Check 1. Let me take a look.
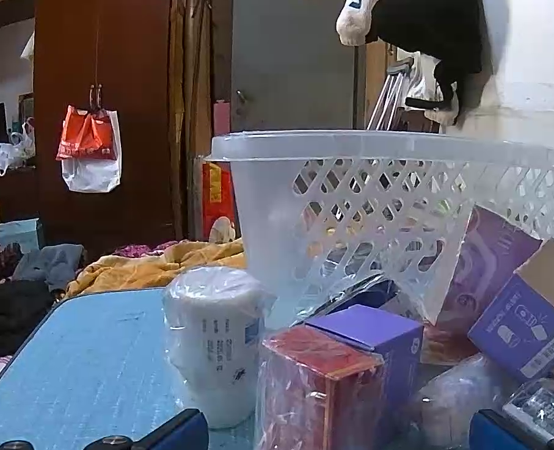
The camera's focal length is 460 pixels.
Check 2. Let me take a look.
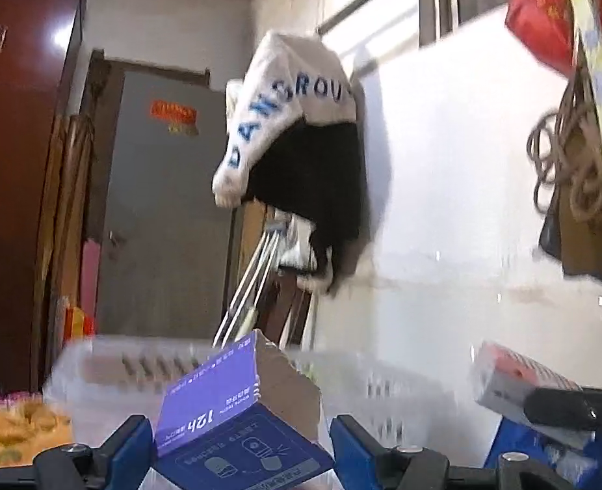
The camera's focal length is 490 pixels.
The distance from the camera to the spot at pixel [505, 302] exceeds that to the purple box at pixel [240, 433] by 83 centimeters.
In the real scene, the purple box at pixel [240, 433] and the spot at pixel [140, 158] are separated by 277 centimeters, point to point.
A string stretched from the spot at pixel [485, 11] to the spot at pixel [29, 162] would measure 210 centimeters.
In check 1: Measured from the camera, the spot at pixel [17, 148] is 233 centimeters away.
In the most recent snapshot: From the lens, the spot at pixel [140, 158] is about 268 centimeters away.
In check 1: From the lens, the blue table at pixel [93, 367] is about 27 centimeters away.
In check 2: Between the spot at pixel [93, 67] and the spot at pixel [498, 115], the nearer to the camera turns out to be the spot at pixel [498, 115].
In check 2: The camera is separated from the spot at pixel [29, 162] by 214 centimeters.
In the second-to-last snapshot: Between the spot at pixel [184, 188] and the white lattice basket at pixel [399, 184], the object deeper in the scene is the spot at pixel [184, 188].
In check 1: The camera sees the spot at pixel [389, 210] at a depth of 26 centimeters.
